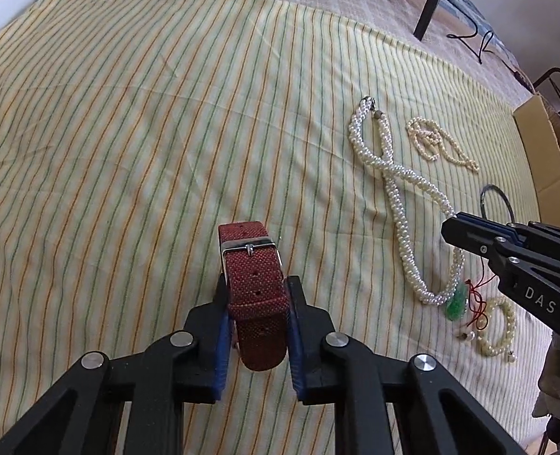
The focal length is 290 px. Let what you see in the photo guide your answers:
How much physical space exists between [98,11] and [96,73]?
0.299 feet

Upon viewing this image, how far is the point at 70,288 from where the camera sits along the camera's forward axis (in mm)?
122

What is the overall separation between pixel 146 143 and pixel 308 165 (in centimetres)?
10.2

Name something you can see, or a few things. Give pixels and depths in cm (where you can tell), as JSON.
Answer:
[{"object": "cream bead bracelet", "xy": [501, 328]}, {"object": "striped cloth", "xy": [113, 123], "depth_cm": 15.2}, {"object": "red woven watch", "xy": [250, 264], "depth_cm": 10.0}]

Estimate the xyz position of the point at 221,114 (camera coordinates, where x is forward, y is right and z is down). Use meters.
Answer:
(0.175, -0.037, -0.072)

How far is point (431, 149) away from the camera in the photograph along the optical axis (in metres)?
0.23

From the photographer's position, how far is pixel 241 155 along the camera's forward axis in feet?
0.56

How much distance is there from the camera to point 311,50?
22.1 centimetres

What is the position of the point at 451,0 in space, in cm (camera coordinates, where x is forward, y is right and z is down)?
(55.0, 52.8, -64.7)

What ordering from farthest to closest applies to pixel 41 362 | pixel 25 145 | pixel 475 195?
pixel 475 195, pixel 25 145, pixel 41 362

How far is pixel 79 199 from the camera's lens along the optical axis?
13.5 cm

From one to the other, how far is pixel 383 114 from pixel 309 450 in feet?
0.80

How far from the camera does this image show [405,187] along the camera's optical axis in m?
0.20

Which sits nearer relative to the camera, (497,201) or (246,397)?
(246,397)

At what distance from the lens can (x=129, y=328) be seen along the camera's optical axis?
0.13 m

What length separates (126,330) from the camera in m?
0.13

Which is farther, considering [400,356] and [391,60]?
[391,60]

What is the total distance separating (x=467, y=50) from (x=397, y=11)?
160 mm
